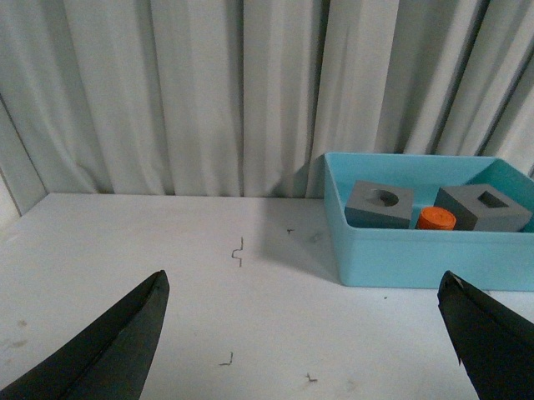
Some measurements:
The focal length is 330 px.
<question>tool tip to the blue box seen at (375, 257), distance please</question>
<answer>348 mm</answer>
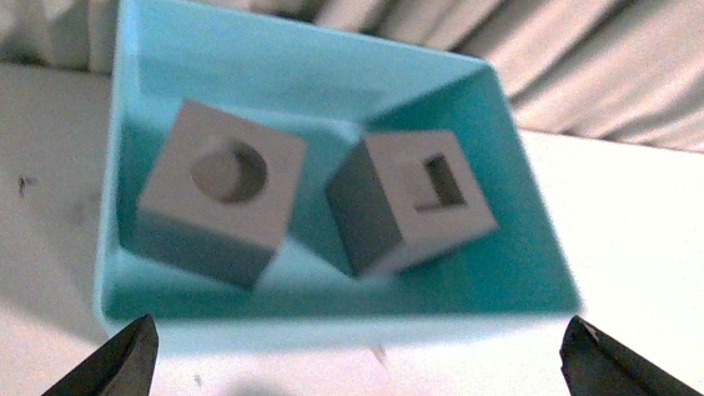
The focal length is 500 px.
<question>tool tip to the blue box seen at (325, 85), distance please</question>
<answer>370 mm</answer>
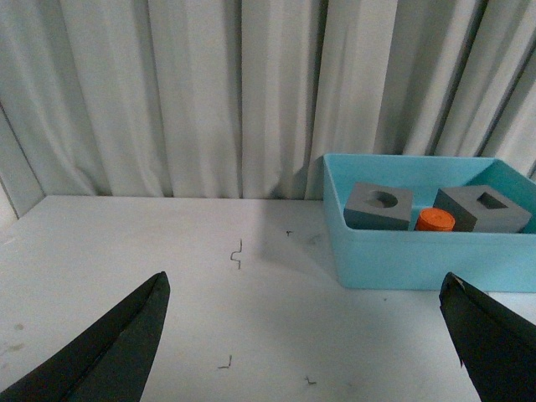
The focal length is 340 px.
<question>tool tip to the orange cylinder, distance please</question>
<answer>431 mm</answer>
